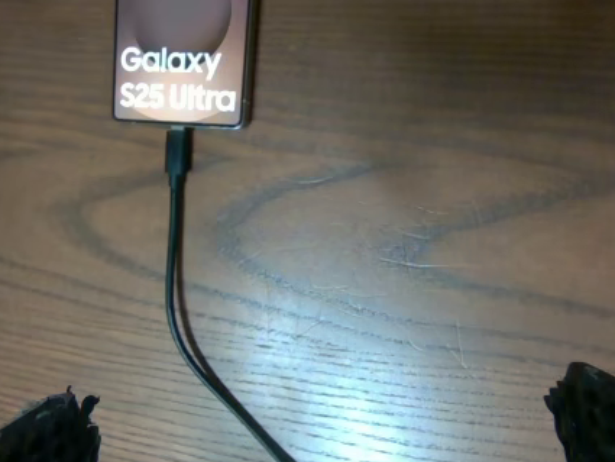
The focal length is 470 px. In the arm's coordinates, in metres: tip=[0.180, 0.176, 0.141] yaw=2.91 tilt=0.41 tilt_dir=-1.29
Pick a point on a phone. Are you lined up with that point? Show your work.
Phone: at (185, 29)
Spot straight below the gripper: (368, 297)
Gap right in the picture: about -0.096 m
Gap up in the picture: about 0.138 m
Picture right, in the arm's axes = (cos(yaw), sin(yaw)) = (cos(2.91), sin(2.91)) = (-0.973, 0.230)
Picture up, in the arm's axes = (-sin(yaw), cos(yaw)) = (-0.230, -0.973)
Move = gap right * picture right + gap up * picture up = -0.096 * (-0.973, 0.230) + 0.138 * (-0.230, -0.973) = (0.062, -0.156) m
New position = tip + move = (0.180, 0.176) + (0.062, -0.156) = (0.242, 0.020) m
Length of the move = sqrt(0.062^2 + (-0.156)^2) = 0.168 m
Lined up (within 0.02 m)? 0.168 >= 0.02, so no
